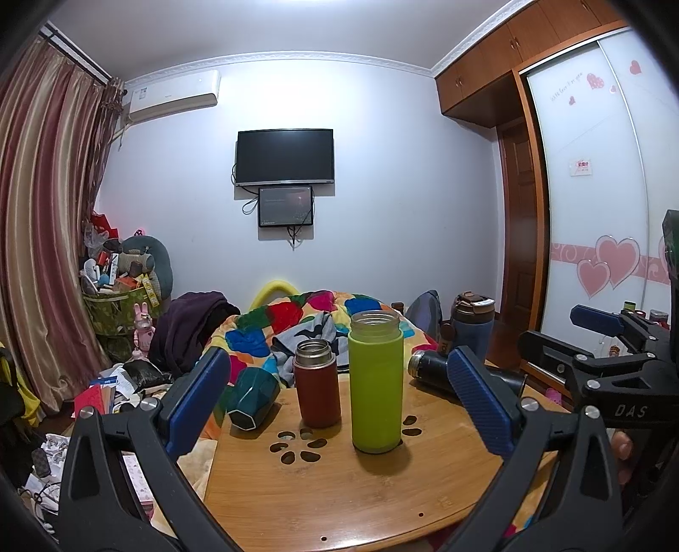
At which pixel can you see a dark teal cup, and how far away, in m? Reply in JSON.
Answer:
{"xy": [253, 397], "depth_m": 0.333}

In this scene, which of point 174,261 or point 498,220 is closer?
point 174,261

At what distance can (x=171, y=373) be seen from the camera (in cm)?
74.8

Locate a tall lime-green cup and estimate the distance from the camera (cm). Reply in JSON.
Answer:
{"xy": [376, 382], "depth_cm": 26.0}

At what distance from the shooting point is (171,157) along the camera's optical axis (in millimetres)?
1632

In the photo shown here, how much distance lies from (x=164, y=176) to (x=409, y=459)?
2.283 meters

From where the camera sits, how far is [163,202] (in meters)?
1.677

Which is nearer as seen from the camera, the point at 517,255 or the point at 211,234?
the point at 211,234

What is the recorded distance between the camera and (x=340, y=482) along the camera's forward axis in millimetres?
230

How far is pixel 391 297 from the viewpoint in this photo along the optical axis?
2.184 m

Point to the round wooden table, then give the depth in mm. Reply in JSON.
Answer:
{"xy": [340, 488], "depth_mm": 220}

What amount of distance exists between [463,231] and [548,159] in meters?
1.201

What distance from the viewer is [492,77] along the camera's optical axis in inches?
49.35

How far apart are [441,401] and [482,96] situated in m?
2.258

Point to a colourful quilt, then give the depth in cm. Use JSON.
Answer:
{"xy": [294, 319], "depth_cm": 97.3}

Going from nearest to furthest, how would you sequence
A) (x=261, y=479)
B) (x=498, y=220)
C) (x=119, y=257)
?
(x=261, y=479) → (x=119, y=257) → (x=498, y=220)

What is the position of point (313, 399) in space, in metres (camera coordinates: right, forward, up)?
(-0.036, 0.326, -0.170)

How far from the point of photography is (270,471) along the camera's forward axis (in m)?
0.245

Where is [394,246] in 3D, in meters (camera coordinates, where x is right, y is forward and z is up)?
(0.452, 2.120, 0.236)

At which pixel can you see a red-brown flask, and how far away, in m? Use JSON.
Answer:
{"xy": [316, 382], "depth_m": 0.321}

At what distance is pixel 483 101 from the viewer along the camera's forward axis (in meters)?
1.601

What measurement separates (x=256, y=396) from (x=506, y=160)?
2840mm
